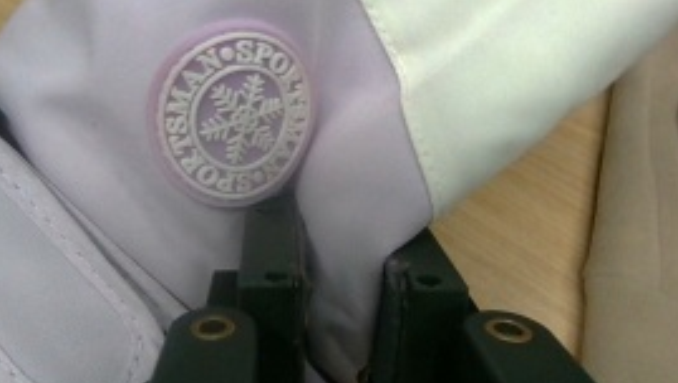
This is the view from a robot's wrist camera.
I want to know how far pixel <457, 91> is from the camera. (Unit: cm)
about 8.3 cm
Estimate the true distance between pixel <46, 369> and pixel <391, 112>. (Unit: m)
about 0.061 m
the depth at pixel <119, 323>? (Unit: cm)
about 7.4 cm
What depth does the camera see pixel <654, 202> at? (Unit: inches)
about 7.0 in
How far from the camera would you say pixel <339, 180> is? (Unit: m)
about 0.087 m
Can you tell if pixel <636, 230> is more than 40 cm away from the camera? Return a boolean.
false
